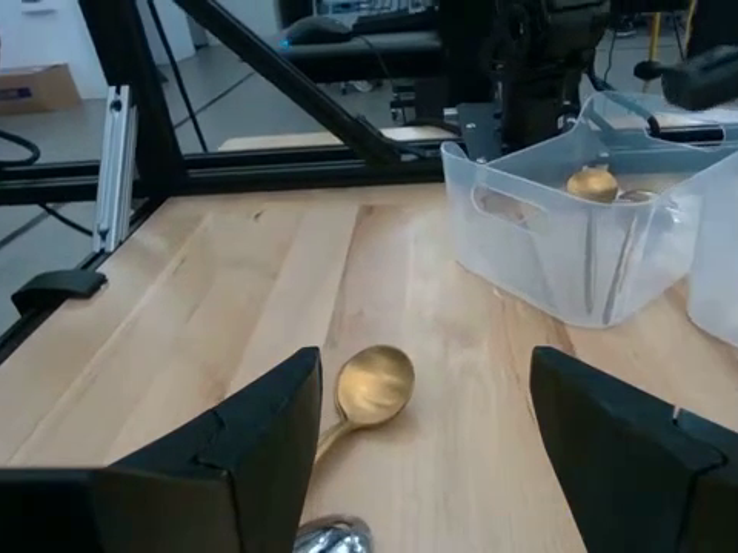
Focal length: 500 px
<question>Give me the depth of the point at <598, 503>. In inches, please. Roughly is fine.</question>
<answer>about 3 inches</answer>
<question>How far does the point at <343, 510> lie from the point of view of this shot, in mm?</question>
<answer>about 200 millimetres</answer>
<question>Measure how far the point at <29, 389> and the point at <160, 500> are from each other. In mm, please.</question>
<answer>about 297 millimetres</answer>
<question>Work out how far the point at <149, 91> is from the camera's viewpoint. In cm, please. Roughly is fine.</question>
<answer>about 45 centimetres</answer>
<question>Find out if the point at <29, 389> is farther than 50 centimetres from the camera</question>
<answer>no</answer>
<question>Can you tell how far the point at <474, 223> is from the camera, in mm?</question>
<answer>about 307 millimetres</answer>
